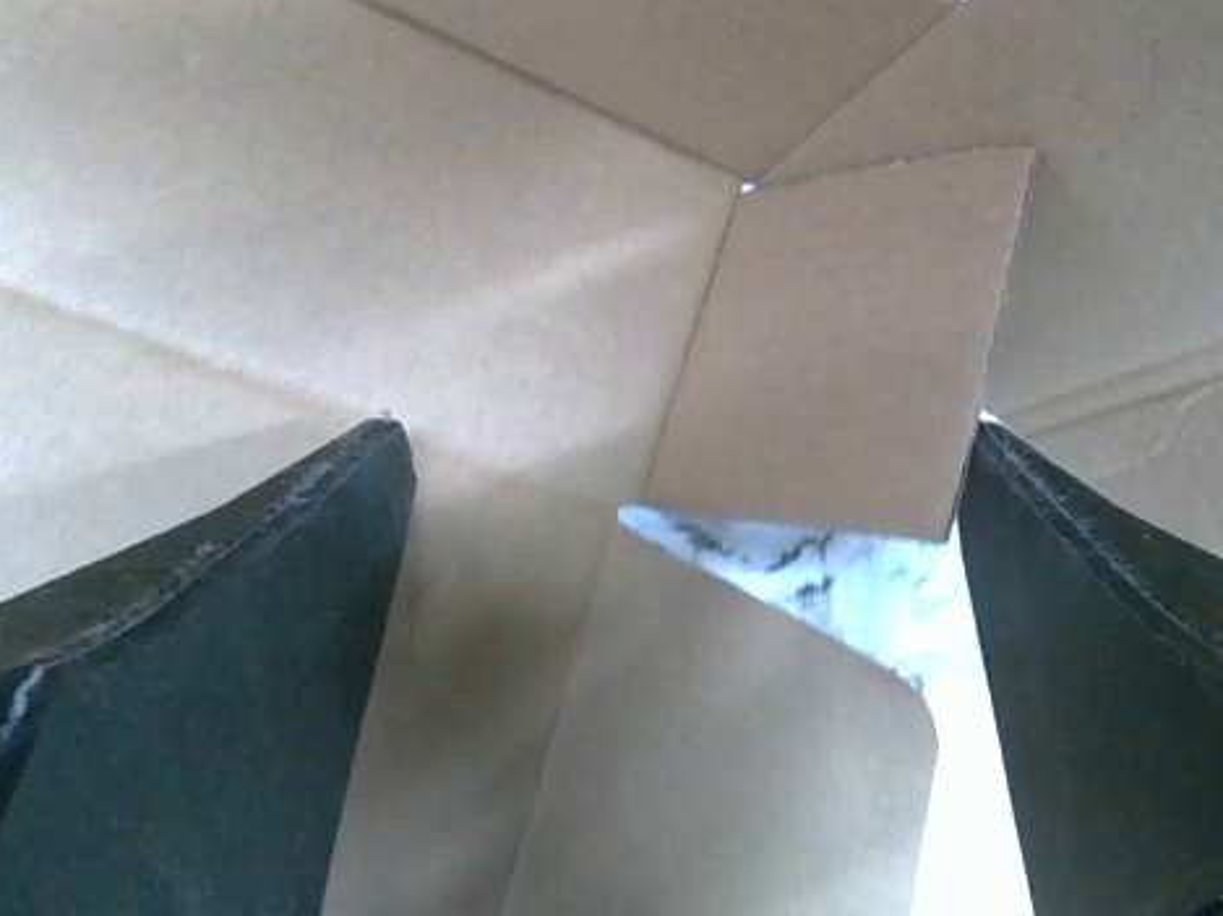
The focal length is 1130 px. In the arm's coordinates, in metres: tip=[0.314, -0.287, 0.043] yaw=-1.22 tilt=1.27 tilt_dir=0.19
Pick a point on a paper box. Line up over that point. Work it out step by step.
Paper box: at (241, 22)
Where the gripper would land: (608, 482)
Gap right in the picture ≈ -0.061 m
Gap up in the picture ≈ 0.062 m
Picture right, in the arm's axes = (cos(yaw), sin(yaw)) = (cos(-1.22), sin(-1.22)) = (0.344, -0.939)
Picture up, in the arm's axes = (-sin(yaw), cos(yaw)) = (0.939, 0.344)
Move = gap right × picture right + gap up × picture up = -0.061 × (0.344, -0.939) + 0.062 × (0.939, 0.344) = (0.037, 0.079) m
Target = tip + move = (0.314, -0.287) + (0.037, 0.079) = (0.351, -0.208) m
Length of the move = √(0.037² + 0.079²) = 0.087 m
Lined up already (within 0.02 m)? 0.087 ≥ 0.02, so no
